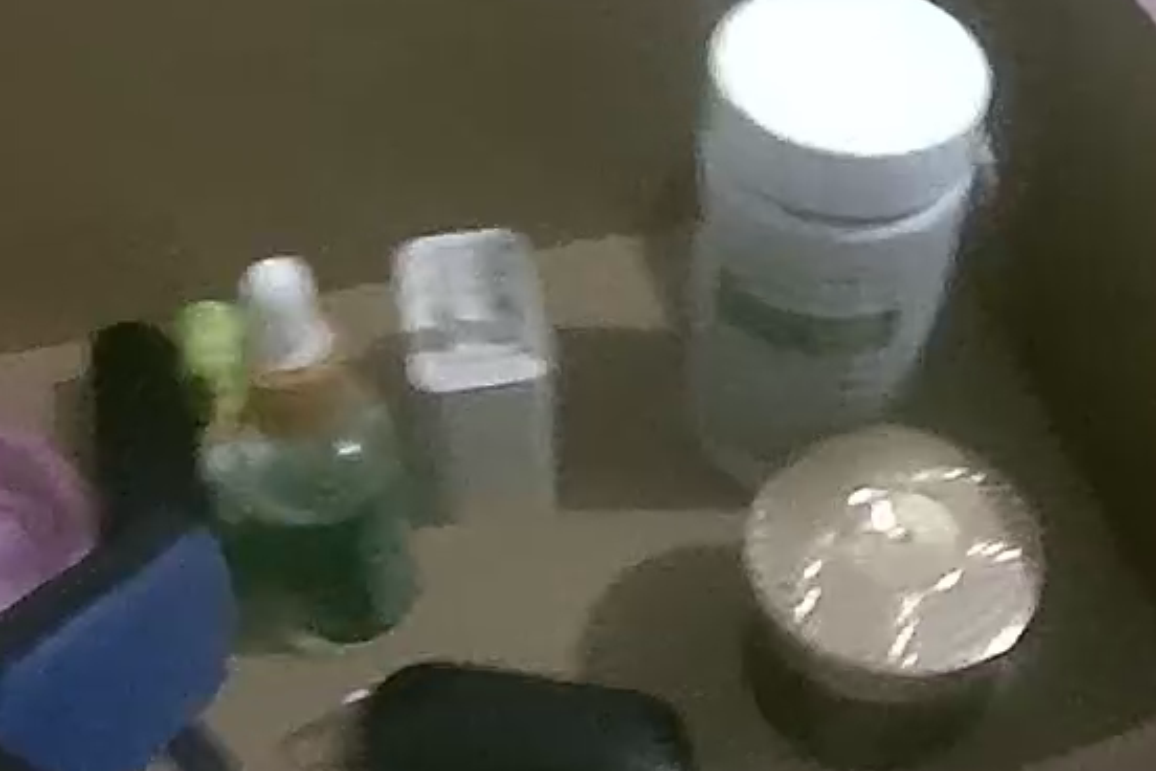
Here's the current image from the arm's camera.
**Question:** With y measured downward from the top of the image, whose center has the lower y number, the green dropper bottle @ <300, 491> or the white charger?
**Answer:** The white charger.

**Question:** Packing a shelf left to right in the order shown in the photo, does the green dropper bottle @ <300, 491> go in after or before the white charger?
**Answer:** Before.

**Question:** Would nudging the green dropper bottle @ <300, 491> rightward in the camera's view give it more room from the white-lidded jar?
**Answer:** No.

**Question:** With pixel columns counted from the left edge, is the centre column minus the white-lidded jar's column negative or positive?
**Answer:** Negative.

